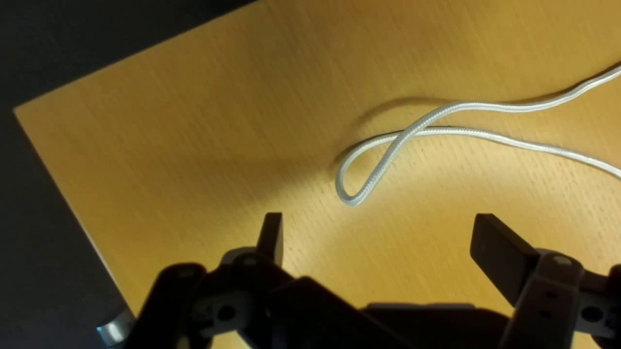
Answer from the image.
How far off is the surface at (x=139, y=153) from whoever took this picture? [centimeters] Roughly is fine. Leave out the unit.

26

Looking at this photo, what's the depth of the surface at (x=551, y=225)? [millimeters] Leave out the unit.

295

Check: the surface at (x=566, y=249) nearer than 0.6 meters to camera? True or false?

True.

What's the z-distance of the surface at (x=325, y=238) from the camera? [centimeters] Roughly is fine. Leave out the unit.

28

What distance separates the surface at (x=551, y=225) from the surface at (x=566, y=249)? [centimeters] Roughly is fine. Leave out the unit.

3

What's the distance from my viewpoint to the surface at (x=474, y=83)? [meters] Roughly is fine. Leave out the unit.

0.27

